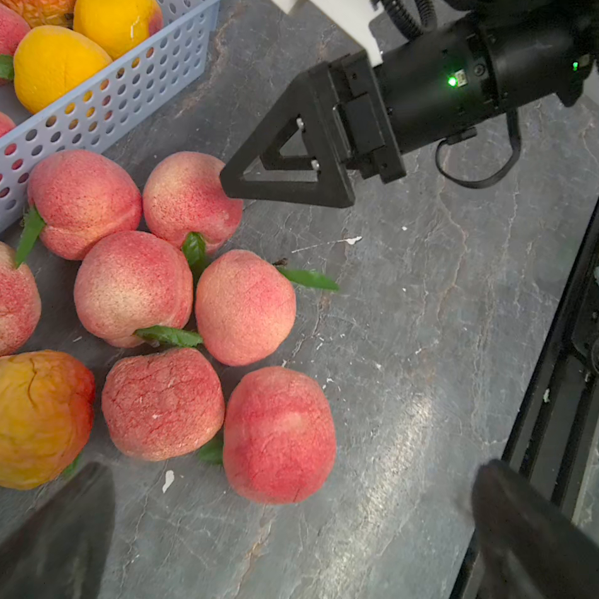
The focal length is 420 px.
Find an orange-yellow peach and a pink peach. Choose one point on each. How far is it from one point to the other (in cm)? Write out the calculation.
Orange-yellow peach: pixel (16, 420), depth ≈ 20.8 cm
Pink peach: pixel (134, 273), depth ≈ 24.4 cm
Offset across the image ≈ 7.9 cm
Depth offset = 24.4 - 20.8 = 3.6 cm
Straight-line distance = √(offset across the image² + depth offset²) = √(7.9² + 3.6²) = 8.7 cm
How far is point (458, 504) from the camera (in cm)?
30.6
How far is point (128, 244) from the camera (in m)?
0.254
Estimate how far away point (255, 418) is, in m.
0.238
